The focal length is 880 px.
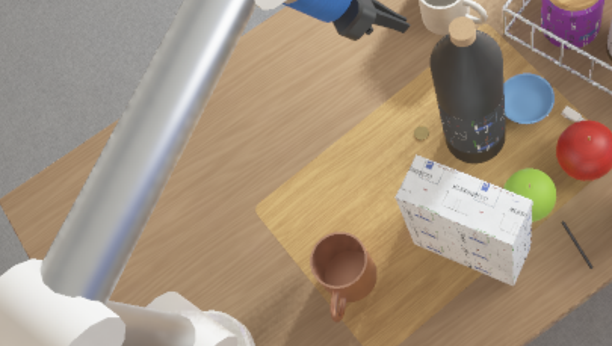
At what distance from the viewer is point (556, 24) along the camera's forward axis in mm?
1222

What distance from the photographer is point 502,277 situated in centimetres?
115.6

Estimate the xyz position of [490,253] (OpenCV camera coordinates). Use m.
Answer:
(0.226, 0.098, 1.068)

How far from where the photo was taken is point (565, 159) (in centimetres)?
115.9

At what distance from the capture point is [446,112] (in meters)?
1.117

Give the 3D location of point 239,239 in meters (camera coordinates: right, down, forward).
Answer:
(-0.094, 0.096, 1.290)

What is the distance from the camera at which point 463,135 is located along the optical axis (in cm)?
115.7

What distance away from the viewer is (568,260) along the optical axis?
1.169 m

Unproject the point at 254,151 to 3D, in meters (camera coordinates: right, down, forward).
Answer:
(-0.075, -0.031, 1.334)

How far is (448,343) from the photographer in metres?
1.169

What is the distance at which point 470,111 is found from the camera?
108.0 centimetres

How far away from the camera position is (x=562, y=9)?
118.6cm
